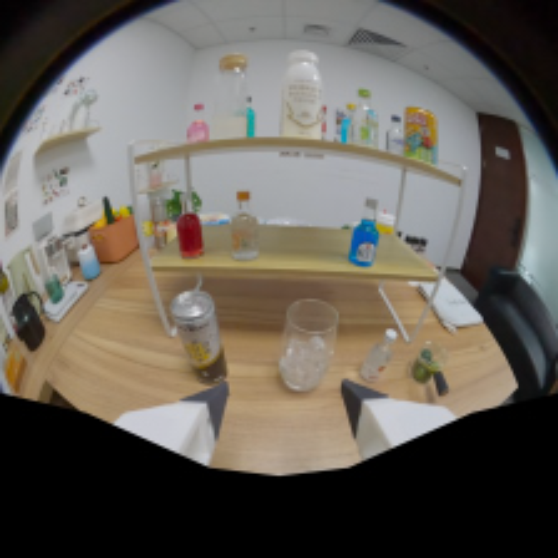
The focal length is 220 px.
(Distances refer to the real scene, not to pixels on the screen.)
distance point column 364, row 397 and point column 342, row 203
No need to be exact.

Approximately 213 cm

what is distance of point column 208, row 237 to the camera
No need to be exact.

Approximately 40 cm

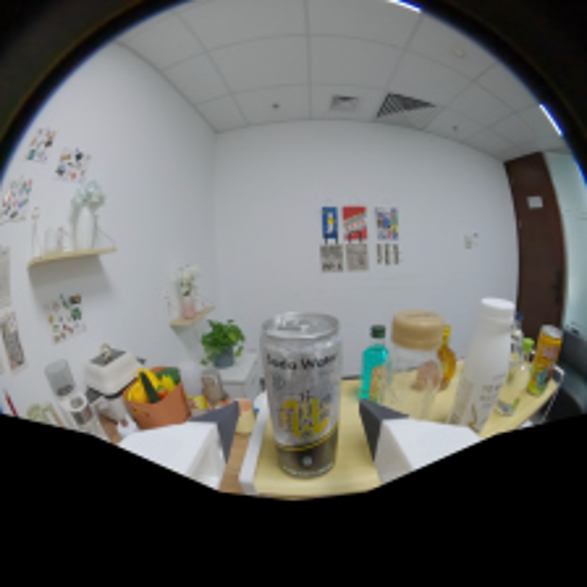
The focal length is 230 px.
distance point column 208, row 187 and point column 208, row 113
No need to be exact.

Approximately 71 cm

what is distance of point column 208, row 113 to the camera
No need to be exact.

Approximately 137 cm

